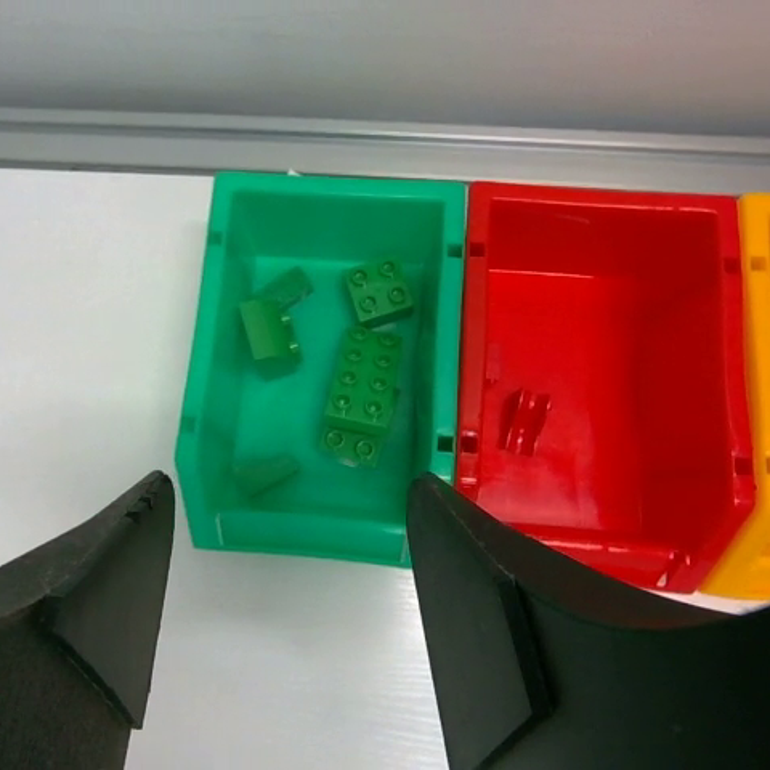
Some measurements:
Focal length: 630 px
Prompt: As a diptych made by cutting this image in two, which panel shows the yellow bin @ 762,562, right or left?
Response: right

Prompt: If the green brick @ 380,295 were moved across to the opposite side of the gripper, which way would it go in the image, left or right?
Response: left

